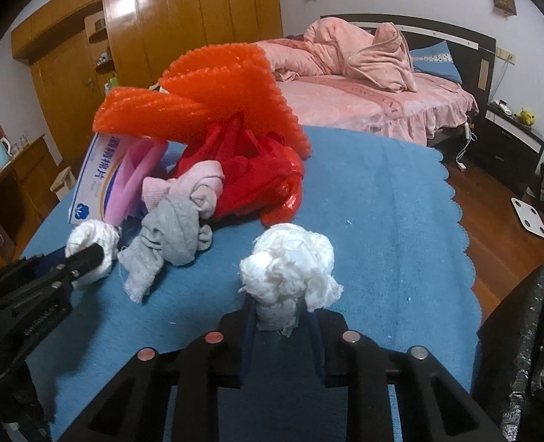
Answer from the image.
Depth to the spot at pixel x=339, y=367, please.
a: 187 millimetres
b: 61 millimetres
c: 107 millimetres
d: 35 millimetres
b
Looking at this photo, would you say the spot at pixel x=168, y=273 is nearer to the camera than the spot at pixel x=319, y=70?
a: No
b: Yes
b
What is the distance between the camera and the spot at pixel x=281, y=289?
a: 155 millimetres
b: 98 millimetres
b
